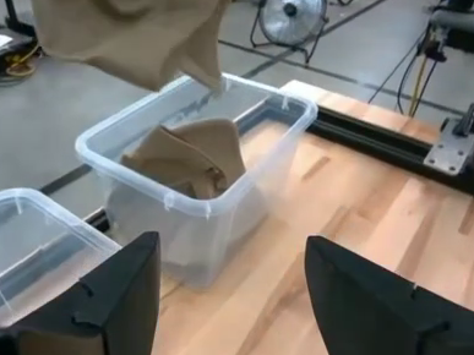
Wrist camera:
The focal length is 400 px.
- Tell me the horizontal and vertical moves to align the end effector with the tan hat @ (129, 32). Round it.
- left: 0.07 m, up: 0.06 m
- Along the approach axis only, how far from the fingertips to the tan hat @ (129, 32)? Round it.
- approx. 0.22 m
